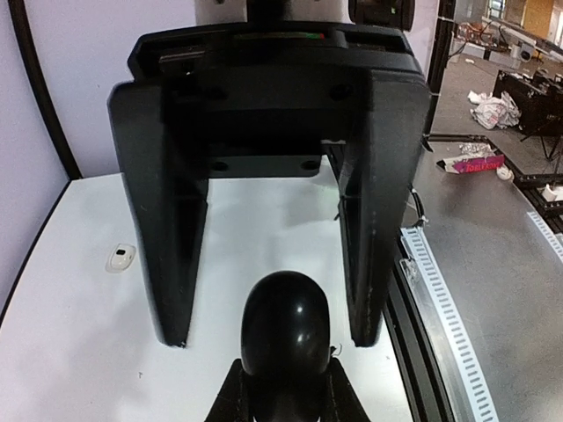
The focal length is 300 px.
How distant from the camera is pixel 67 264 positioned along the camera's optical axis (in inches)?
19.86

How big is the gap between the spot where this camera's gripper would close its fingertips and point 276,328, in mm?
32

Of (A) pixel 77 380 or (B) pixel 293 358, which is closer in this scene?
(B) pixel 293 358

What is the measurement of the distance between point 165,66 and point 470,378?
48.7cm

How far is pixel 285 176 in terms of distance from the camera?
0.137m

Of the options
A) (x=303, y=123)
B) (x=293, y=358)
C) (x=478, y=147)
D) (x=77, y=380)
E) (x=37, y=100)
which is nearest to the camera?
(x=293, y=358)

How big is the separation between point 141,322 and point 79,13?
2.205 feet

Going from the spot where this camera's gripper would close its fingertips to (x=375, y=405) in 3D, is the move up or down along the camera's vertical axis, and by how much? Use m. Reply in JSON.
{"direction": "down", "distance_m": 0.195}

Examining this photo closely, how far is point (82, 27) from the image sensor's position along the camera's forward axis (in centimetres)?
50.8

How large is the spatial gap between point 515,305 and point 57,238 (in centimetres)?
93.2

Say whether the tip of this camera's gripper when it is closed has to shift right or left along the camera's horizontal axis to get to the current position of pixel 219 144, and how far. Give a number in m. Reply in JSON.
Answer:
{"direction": "left", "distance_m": 0.026}

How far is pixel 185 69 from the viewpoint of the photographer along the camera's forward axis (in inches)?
3.59

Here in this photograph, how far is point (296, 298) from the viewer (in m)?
0.077

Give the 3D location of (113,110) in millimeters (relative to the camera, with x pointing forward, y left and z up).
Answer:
(77, 48, 30)

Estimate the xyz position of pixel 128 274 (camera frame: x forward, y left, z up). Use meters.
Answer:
(0.487, 0.261, -0.111)

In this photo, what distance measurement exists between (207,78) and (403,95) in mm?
57

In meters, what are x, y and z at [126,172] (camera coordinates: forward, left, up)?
(0.079, 0.043, 0.011)

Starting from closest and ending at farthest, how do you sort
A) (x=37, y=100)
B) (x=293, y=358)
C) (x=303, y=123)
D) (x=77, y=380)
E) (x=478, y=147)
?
(x=293, y=358) < (x=303, y=123) < (x=77, y=380) < (x=37, y=100) < (x=478, y=147)

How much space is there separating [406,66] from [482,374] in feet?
1.495

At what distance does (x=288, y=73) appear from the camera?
3.17 inches

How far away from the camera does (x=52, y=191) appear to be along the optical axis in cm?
66.5

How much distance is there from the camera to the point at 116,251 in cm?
51.1

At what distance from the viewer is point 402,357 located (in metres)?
0.366

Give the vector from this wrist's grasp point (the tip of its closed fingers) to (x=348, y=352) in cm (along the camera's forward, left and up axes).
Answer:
(28.8, -9.9, -14.0)

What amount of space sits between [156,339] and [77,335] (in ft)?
0.485

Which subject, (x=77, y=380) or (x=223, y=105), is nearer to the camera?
(x=223, y=105)

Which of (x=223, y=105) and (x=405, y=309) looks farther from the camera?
(x=405, y=309)
